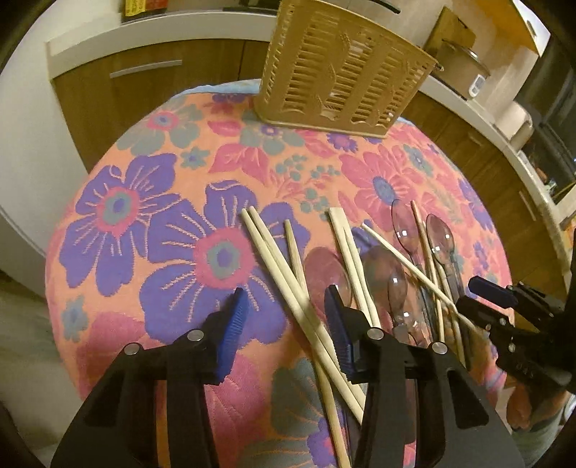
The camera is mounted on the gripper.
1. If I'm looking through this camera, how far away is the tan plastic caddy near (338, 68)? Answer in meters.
It's roughly 0.165 meters from the lens.
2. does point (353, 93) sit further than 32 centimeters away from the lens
No.
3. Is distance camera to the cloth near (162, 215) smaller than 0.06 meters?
No.
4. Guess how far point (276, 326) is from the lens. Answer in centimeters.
The camera is 12.7 centimeters from point (276, 326).
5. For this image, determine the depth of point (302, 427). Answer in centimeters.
9.9 centimeters, roughly.
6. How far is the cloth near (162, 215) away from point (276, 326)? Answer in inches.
It comes to 4.3 inches.
